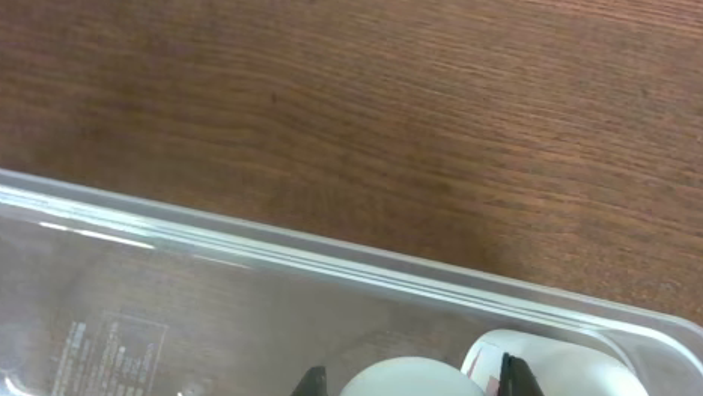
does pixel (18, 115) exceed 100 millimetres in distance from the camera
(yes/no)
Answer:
Yes
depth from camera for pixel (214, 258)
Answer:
220 millimetres
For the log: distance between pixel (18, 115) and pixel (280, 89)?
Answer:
129 millimetres
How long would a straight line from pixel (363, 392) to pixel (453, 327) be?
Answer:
131 millimetres
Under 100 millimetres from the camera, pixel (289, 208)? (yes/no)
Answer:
No
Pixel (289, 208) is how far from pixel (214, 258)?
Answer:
40 millimetres
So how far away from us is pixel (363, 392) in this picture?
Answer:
80 millimetres
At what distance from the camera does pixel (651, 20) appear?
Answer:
222 millimetres
